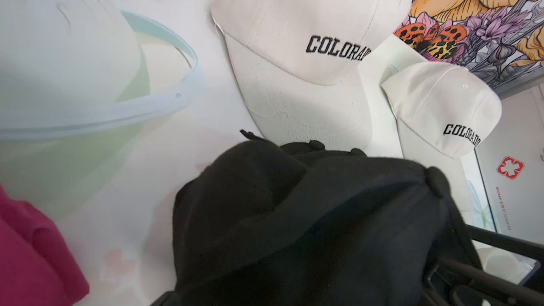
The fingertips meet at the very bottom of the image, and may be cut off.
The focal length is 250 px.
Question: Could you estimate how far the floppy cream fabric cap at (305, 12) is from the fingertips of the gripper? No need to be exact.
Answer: Approx. 20 centimeters.

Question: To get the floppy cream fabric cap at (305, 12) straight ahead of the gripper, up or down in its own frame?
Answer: Up.

